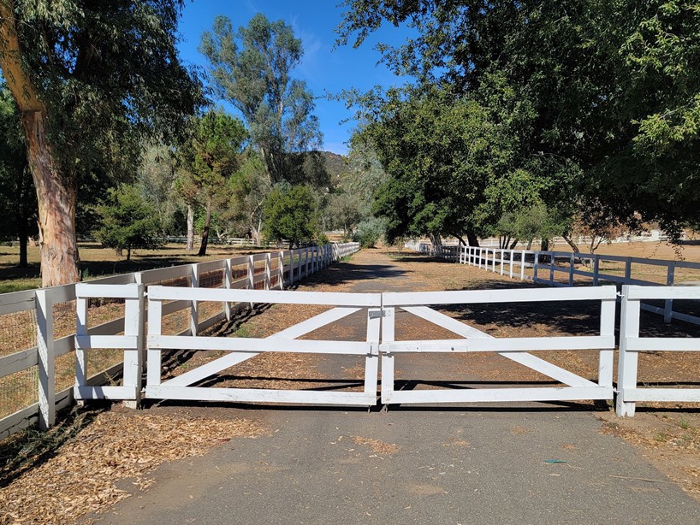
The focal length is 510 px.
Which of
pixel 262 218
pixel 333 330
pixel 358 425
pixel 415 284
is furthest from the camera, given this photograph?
pixel 262 218

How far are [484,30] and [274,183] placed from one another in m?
39.2

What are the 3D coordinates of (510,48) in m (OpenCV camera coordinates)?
(3.04, -4.04, 9.69)

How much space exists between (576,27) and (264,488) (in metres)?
7.70

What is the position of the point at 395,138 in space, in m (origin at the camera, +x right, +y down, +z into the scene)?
(1.00, -2.64, 11.02)

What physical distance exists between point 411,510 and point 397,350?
82.9 inches

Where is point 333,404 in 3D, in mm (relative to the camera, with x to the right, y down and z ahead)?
(-179, 1570, 5545)

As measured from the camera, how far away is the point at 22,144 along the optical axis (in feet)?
67.5

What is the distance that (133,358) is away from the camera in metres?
5.51

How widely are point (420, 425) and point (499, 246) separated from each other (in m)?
58.6

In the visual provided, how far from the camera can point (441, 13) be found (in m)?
10.3

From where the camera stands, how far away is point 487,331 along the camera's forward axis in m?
9.89

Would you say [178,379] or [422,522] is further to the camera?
[178,379]

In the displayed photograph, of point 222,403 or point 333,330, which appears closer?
point 222,403

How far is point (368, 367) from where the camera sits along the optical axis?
17.7ft

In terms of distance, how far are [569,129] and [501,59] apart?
7.26 feet

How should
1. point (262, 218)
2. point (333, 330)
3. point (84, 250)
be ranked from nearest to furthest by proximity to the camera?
point (333, 330), point (84, 250), point (262, 218)

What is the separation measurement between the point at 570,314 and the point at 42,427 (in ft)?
35.7

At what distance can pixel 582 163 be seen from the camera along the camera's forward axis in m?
9.81

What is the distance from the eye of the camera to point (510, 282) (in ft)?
70.4

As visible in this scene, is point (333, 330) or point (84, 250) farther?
point (84, 250)

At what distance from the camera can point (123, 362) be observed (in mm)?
5943

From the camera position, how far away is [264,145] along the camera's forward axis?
152ft
